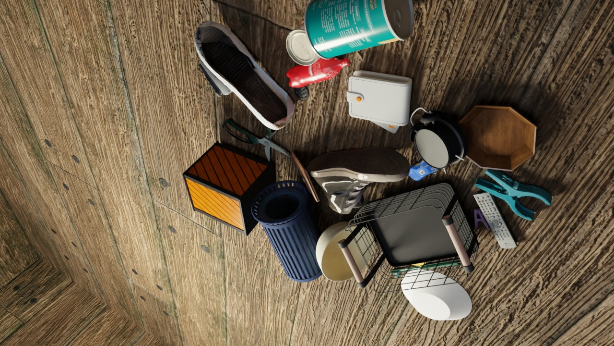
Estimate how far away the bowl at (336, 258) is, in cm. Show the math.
Opposite edges: (340, 221), (340, 281)
Actual span ~ 14.4 cm
Span in pixels = 281 - 221 = 60 px
Focal length ~ 440 px
Distance from the camera = focal length * actual span / span in pixels = 440 * 14.4 / 60 = 105.6 cm
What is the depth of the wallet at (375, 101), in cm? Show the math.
Opposite edges: (346, 98), (411, 98)
Actual span ~ 12.0 cm
Span in pixels = 411 - 346 = 65 px
Distance from the camera = focal length * actual span / span in pixels = 440 * 12.0 / 65 = 81.2 cm
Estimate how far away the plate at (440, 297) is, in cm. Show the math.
Opposite edges: (402, 279), (469, 313)
Actual span ~ 18.4 cm
Span in pixels = sqrt((469 - 402)**2 + (313 - 279)**2) = 75 px
Distance from the camera = focal length * actual span / span in pixels = 440 * 18.4 / 75 = 107.9 cm
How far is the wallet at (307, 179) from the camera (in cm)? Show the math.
Opposite edges: (293, 151), (318, 202)
Actual span ~ 12.8 cm
Span in pixels = sqrt((318 - 293)**2 + (202 - 151)**2) = 57 px
Distance from the camera = focal length * actual span / span in pixels = 440 * 12.8 / 57 = 98.8 cm
